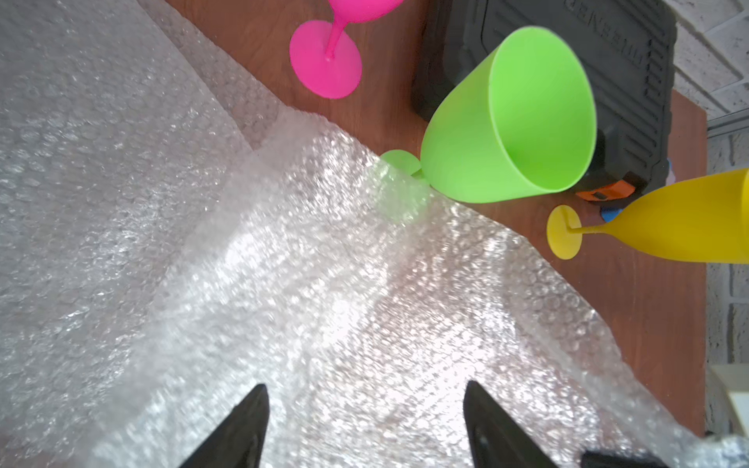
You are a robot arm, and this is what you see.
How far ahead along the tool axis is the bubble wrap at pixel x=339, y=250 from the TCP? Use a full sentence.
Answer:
The approach depth from the fingertips to the bubble wrap at pixel x=339, y=250 is about 149 mm.
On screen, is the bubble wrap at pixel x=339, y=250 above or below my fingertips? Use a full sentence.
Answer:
The bubble wrap at pixel x=339, y=250 appears above the fingertips in the photo.
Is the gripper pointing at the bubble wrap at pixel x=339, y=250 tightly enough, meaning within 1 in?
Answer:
no
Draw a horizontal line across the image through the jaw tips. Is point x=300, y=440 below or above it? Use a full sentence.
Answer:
In the image, point x=300, y=440 is below the jaw tips.
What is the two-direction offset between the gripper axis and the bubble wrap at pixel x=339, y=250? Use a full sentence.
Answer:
To line the gripper up with the bubble wrap at pixel x=339, y=250 in its own frame, it should move 28 mm to the left and 31 mm down.
